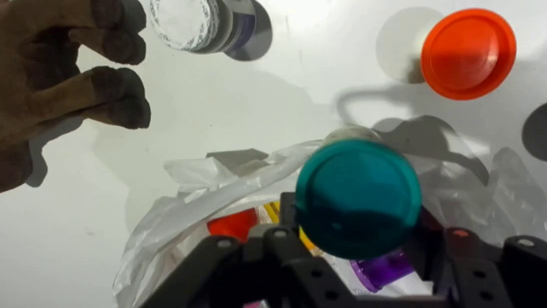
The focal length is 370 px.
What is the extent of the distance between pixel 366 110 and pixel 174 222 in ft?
0.55

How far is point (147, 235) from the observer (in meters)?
0.24

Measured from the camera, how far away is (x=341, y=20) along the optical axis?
0.900ft

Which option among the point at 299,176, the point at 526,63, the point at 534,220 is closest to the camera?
the point at 299,176

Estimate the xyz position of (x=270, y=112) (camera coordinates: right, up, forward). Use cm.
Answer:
(-0.3, 3.5, 31.1)

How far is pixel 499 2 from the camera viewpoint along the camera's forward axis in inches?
9.65

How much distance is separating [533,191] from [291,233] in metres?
0.17

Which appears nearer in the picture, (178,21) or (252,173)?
(178,21)

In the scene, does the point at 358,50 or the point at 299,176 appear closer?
the point at 299,176

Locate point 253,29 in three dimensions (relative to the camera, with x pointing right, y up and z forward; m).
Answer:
(-0.015, 0.095, 0.282)

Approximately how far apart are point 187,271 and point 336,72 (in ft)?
0.72

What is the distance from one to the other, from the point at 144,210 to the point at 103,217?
5.3 cm

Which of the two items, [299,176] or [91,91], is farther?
[91,91]

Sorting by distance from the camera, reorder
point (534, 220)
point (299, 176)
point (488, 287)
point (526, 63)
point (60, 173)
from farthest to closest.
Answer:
point (60, 173) > point (526, 63) > point (534, 220) > point (299, 176) > point (488, 287)

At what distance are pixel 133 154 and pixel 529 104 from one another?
33.8cm

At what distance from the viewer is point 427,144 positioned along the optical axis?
0.29 meters

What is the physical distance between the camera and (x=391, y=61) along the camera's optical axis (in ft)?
0.90

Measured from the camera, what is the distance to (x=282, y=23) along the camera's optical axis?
0.29 m

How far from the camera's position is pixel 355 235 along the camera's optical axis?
14.9cm

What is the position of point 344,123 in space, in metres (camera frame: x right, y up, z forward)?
(0.058, 0.025, 0.298)

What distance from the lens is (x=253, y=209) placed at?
0.32 m

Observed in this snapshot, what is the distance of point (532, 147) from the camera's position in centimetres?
26.8

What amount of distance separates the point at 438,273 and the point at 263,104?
0.710 ft
